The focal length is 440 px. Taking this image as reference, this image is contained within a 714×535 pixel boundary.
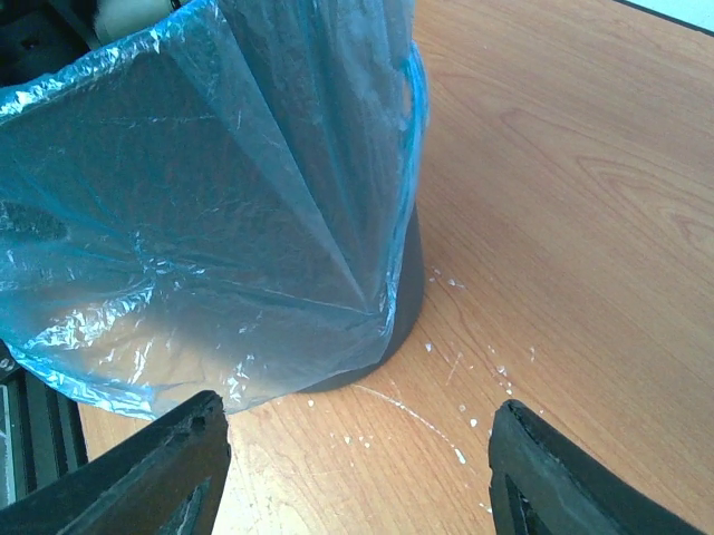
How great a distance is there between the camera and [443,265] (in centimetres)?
37.4

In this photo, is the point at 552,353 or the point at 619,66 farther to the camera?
the point at 619,66

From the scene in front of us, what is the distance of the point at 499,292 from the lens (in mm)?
349

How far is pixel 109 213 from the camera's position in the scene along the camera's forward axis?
119 millimetres

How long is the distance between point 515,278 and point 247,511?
0.270 meters

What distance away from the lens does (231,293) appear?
156 millimetres

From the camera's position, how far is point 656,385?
0.287 meters

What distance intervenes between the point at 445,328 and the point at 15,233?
0.946ft

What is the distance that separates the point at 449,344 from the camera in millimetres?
338

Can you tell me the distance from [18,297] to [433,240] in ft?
1.030

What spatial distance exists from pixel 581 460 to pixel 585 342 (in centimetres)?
27.9

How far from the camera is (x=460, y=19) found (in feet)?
1.790

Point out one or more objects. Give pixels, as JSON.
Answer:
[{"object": "bag", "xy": [223, 212]}]

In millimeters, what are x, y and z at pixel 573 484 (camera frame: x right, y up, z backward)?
(30, -31, -60)

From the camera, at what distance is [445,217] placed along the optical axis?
1.307 ft

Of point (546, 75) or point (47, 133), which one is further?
point (546, 75)

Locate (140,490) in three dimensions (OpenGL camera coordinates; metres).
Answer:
(-0.031, -0.032, -0.061)

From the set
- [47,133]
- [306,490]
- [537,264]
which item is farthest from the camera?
[537,264]
